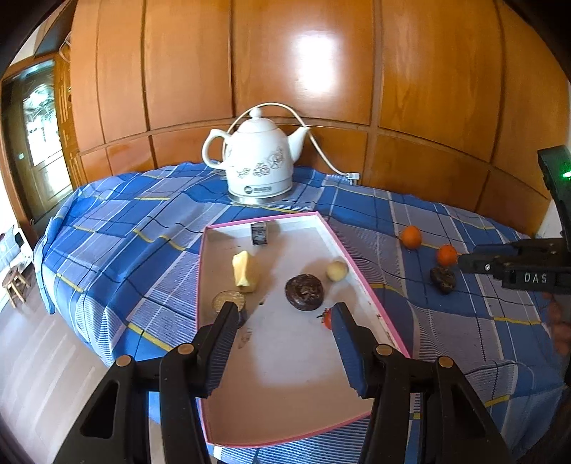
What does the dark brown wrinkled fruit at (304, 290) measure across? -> About 0.043 metres, judging by the image.
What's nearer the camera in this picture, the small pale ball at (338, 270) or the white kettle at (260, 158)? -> Should be the small pale ball.
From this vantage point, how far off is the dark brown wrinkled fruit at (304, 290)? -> 0.234 metres or so.
